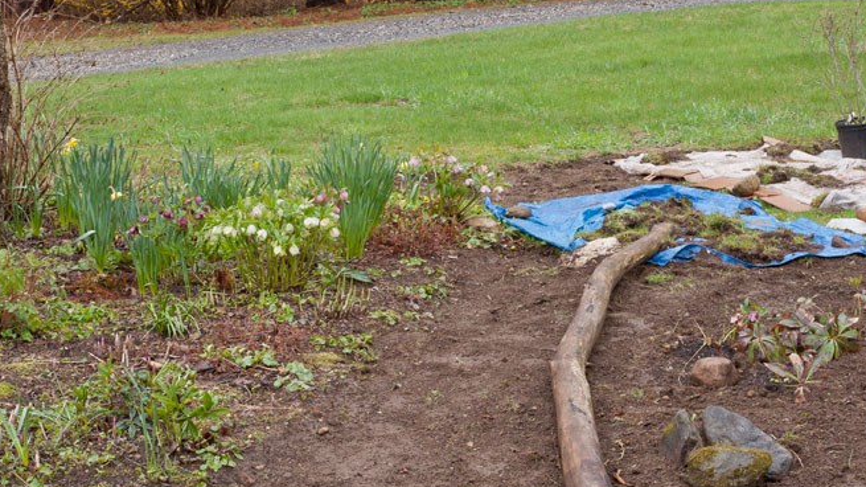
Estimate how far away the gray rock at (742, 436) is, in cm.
339.6
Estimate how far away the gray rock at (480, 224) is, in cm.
639.8
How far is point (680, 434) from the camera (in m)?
3.455
